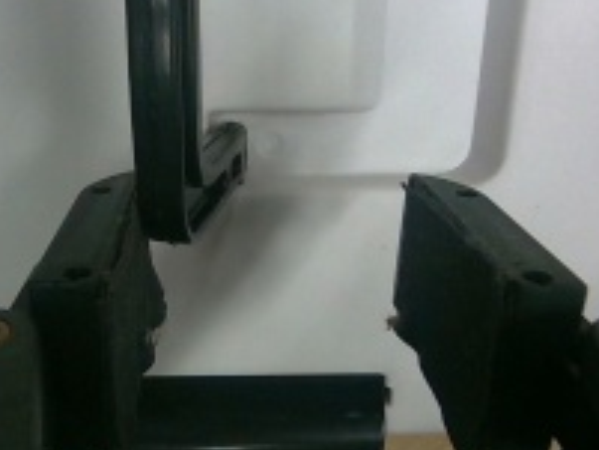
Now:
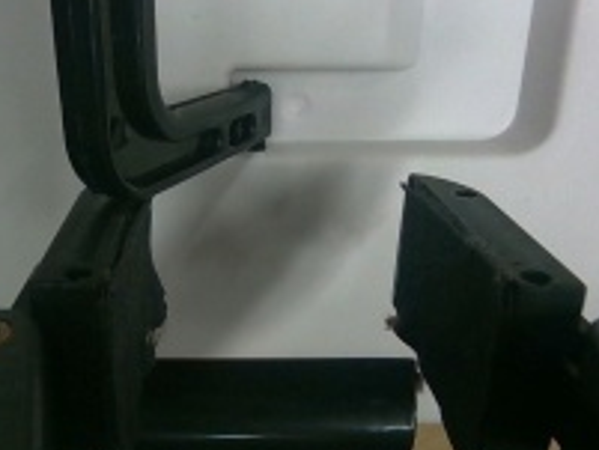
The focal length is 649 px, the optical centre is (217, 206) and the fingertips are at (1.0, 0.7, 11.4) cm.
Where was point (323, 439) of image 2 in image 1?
out of view
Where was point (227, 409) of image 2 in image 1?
[216, 422]
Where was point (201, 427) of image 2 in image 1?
[191, 439]
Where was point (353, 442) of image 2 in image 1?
out of view
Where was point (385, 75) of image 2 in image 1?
[350, 115]
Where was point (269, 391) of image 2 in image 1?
[249, 406]
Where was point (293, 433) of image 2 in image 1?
[278, 445]
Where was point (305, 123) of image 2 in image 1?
[279, 159]
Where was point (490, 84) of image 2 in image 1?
[446, 122]
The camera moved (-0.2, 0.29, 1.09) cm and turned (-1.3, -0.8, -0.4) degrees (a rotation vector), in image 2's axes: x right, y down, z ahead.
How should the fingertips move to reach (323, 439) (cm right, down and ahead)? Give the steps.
Match in image 1: out of view, so can't triangulate
Depth ≈ 13.0 cm
Right of the camera = (x - centre x) × depth / focal length = (323 - 217) × 13.0 / 649 = 2.1 cm
Down from the camera = (y - centre y) × depth / focal length = (439 - 206) × 13.0 / 649 = 4.7 cm
From the fingertips = (right, down, depth) - fingertips = (2.1, 4.7, 13.0) - (1.0, 0.7, 11.4) = (1.1, 4.0, 1.6) cm
Would closing now pinch that exact spot? no
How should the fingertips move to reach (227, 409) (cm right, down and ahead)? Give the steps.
Match in image 1: (216, 422)
Lens distortion: small
With the camera's turn undone = (216, 422) rotated by (1.3, 0.8, 0.4) degrees = (224, 406)
Parallax in x = 224 - 227 = -3 px, too small to triangulate
Depth ≈ 13.1 cm
Right of the camera = (x - centre x) × depth / focal length = (227 - 217) × 13.1 / 649 = 0.2 cm
Down from the camera = (y - centre y) × depth / focal length = (409 - 206) × 13.1 / 649 = 4.1 cm
From the fingertips = (right, down, depth) - fingertips = (0.2, 4.1, 13.1) - (1.0, 0.7, 11.4) = (-0.8, 3.4, 1.7) cm
Would closing now pinch that exact spot? no
